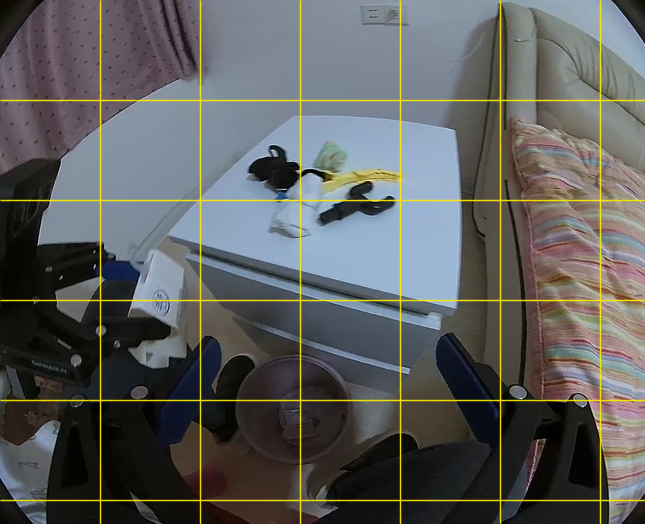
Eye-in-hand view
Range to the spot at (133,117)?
76.0 cm.
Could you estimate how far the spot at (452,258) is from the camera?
22.4 cm.
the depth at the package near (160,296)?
14.7 cm.
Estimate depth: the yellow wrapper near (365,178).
30.9 cm.
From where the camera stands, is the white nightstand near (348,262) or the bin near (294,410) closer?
The white nightstand.
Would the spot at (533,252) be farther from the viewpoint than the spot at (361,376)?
No.
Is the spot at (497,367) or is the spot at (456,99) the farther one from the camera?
The spot at (456,99).
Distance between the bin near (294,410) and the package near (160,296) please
51.2 cm.
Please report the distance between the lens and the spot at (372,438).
50.6 cm.
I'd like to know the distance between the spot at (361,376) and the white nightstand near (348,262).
32.7 cm.
